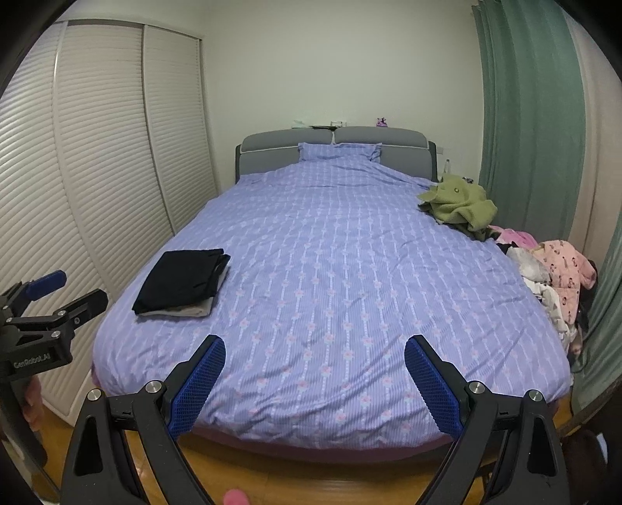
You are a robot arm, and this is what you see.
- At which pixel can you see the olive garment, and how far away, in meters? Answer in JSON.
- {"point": [459, 204], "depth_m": 1.0}
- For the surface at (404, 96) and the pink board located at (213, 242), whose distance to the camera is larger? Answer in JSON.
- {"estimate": null}
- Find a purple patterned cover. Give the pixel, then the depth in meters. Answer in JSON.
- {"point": [331, 253], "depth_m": 0.9}
